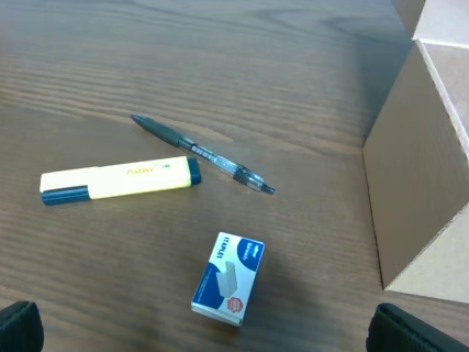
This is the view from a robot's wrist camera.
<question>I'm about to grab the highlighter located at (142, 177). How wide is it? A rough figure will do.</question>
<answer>about 22 mm</answer>
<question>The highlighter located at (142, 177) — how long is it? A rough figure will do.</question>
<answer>about 116 mm</answer>
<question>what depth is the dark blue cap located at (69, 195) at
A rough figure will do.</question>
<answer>about 257 mm</answer>
